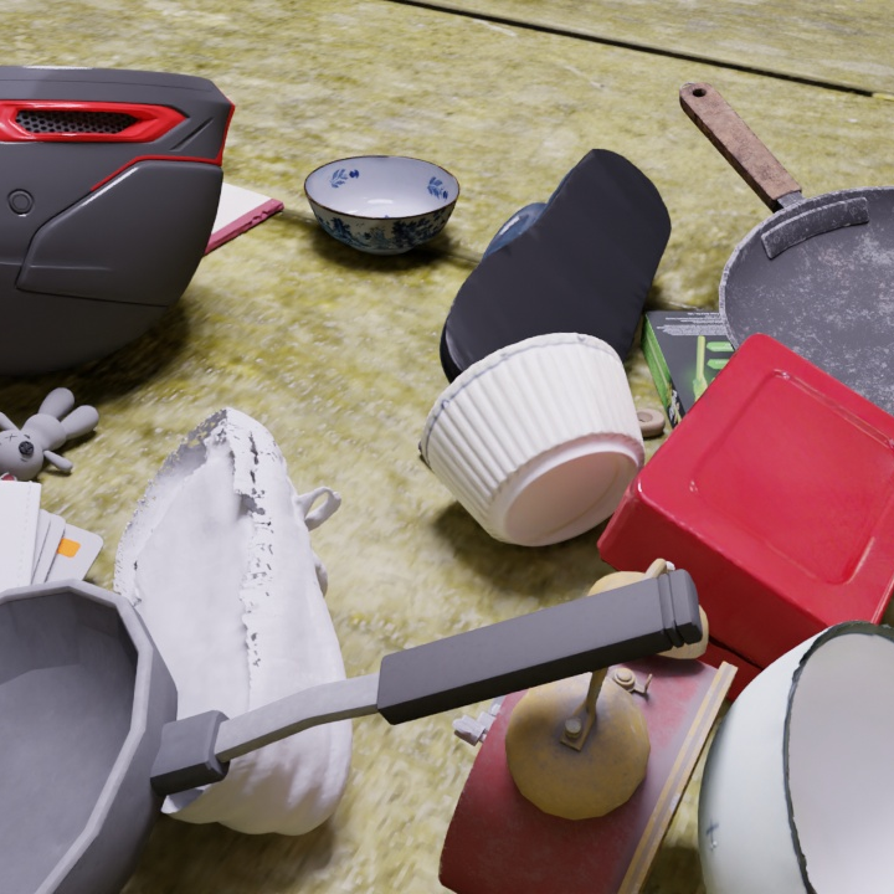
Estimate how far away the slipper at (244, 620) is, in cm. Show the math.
Edge pixels: (226, 408), (245, 833)
True size across the line of sight ≈ 19.0 cm
Apparent size = sqrt((245 - 226)^2 + (833 - 408)^2) = 425 px
Focal length ≈ 1140 px
Distance = focal length * true size / apparent size = 1140 * 19.0 / 425 = 51.0 cm
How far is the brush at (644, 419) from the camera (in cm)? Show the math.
Edge pixels: (423, 433), (668, 424)
True size across the line of sight ≈ 14.5 cm
Apparent size = sqrt((668 - 423)^2 + (433 - 424)^2) = 245 px
Distance = focal length * true size / apparent size = 1140 * 14.5 / 245 = 67.5 cm
